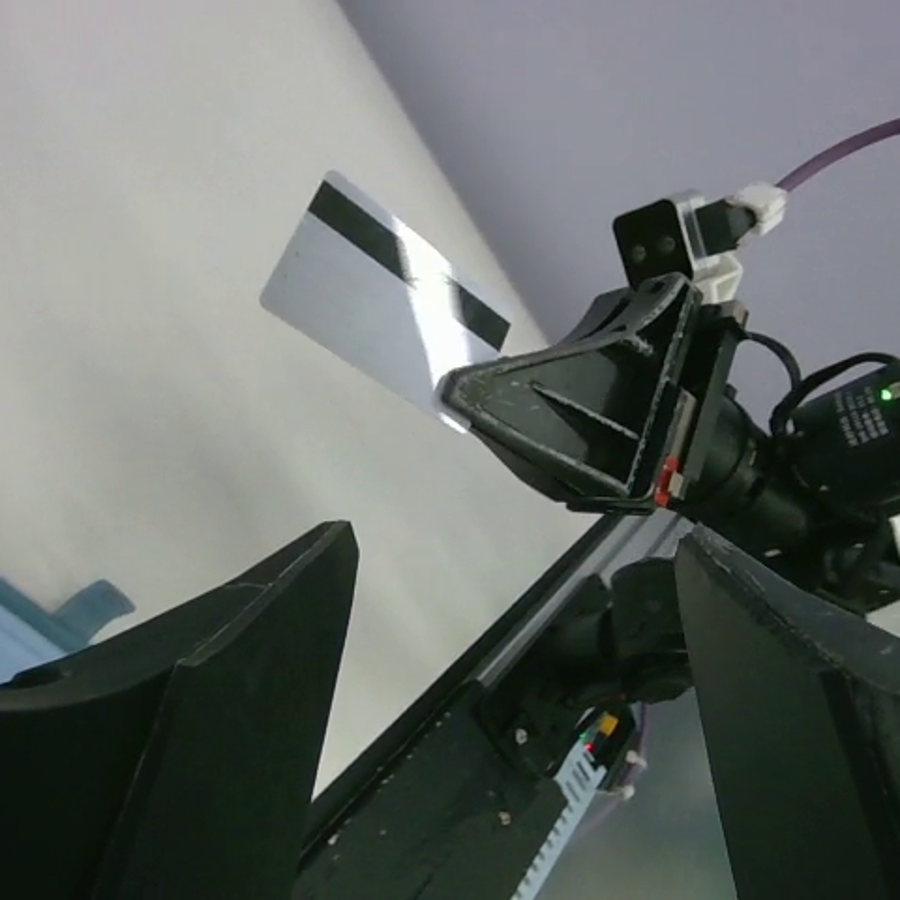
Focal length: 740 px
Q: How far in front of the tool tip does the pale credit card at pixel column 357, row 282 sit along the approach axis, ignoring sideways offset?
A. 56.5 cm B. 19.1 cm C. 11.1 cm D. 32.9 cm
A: C
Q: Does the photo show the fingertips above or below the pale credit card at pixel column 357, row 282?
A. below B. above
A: A
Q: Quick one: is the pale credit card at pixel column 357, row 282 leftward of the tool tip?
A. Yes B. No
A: A
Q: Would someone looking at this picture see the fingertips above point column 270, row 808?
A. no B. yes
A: B
